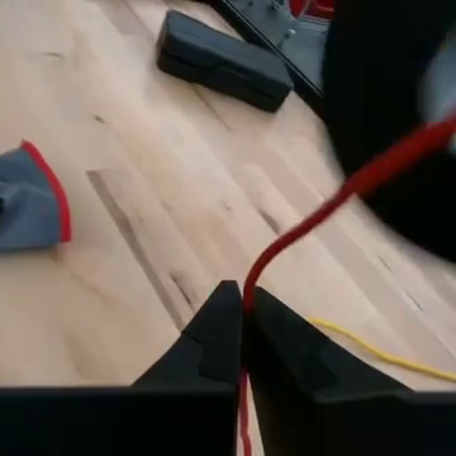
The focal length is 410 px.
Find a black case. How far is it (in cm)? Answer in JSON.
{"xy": [207, 57], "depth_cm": 44.4}
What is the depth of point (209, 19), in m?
0.61
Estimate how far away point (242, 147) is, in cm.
41.8
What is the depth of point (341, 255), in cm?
37.0
